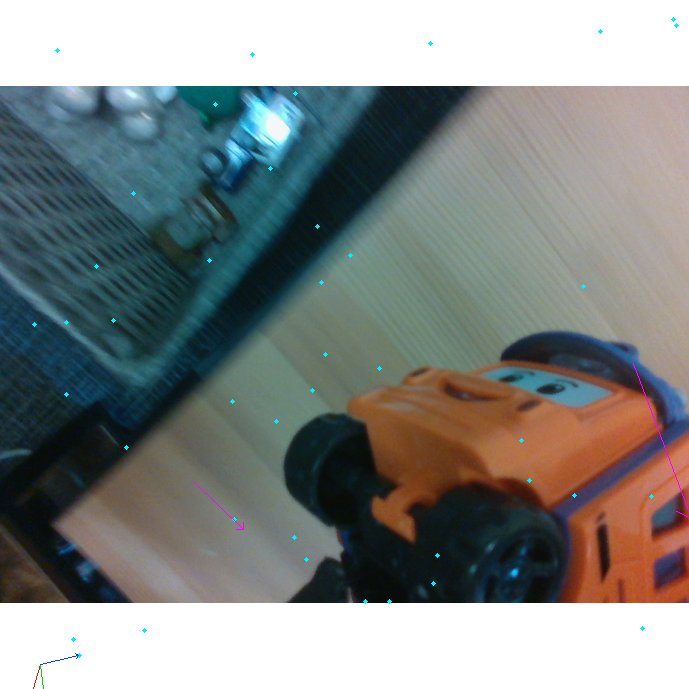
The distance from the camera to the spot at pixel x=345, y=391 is three hundred seventy-five millimetres.
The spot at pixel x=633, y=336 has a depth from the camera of three hundred seventy-four millimetres.
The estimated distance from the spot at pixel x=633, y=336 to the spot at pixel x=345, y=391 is one hundred sixty-seven millimetres.
